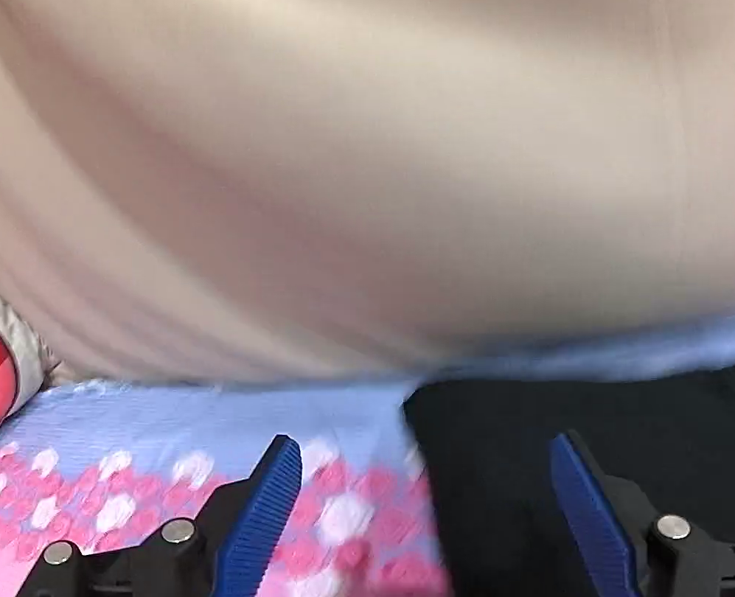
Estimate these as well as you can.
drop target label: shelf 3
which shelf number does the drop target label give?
shelf 3

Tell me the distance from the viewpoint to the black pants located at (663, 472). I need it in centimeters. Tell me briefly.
The depth is 20.0 centimetres.

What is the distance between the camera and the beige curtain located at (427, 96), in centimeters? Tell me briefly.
The beige curtain located at (427, 96) sits about 20.4 centimetres away.

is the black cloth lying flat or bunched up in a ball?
lying mostly flat

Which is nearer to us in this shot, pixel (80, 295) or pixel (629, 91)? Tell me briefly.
That's pixel (629, 91).

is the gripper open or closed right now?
The gripper is open, with a wide gap between its two fingers.

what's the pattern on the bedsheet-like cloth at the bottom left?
It has clusters of pink and white floral-looking blotches on a blue background.

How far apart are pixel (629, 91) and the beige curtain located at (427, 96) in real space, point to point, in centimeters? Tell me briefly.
Around 10.6 centimetres, point to point.

